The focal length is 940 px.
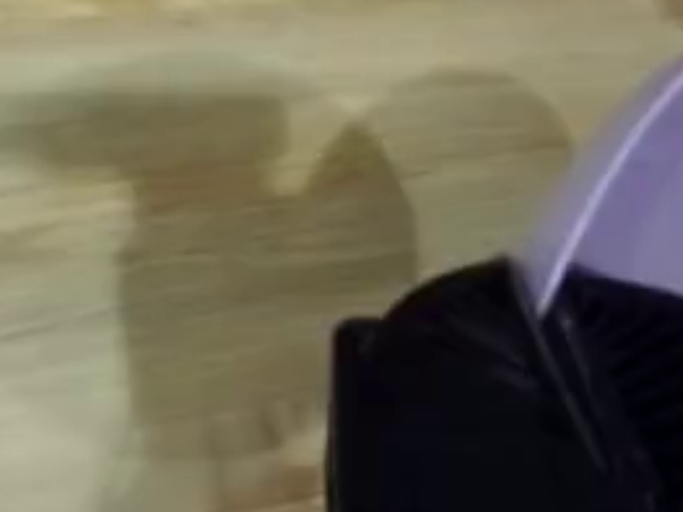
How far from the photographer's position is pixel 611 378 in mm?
159

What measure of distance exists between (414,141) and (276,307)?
0.104m

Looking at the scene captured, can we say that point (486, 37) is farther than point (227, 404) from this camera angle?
Yes

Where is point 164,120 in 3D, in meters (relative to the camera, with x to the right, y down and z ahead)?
(-0.080, -0.061, 0.423)

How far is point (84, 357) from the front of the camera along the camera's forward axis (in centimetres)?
41.3

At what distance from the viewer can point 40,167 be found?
0.408 metres

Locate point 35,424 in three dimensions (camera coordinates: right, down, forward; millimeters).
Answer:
(-133, 73, 408)

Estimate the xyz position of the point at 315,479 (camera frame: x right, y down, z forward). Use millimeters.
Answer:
(-12, 103, 441)

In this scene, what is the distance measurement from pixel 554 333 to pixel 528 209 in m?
0.306

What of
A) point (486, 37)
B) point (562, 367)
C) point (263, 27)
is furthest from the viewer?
point (486, 37)

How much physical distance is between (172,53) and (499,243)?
7.12 inches

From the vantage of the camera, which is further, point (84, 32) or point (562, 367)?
point (84, 32)

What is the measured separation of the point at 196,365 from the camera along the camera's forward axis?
427 mm

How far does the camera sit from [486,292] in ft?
0.592

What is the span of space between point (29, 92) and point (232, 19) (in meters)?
0.097

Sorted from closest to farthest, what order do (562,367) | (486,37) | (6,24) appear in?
1. (562,367)
2. (6,24)
3. (486,37)

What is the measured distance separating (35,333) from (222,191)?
0.103 meters

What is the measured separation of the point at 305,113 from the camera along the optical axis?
0.440 metres

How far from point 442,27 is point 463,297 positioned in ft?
1.000

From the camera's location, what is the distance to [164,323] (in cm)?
42.3

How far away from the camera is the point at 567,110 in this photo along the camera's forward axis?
1.561 ft

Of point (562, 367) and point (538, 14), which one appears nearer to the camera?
point (562, 367)

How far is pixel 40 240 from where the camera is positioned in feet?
1.341
